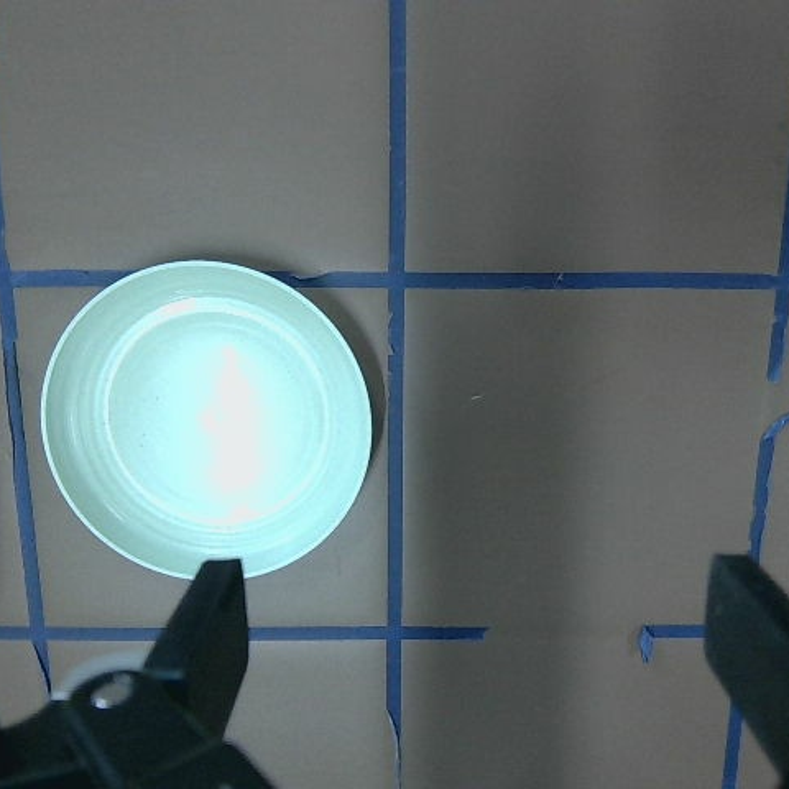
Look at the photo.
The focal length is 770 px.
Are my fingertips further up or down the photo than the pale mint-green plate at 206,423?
down

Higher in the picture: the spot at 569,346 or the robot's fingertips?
the spot at 569,346

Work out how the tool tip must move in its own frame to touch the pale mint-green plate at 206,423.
left 15 centimetres, down 5 centimetres, forward 31 centimetres

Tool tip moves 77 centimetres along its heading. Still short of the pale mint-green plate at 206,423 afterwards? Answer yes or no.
no

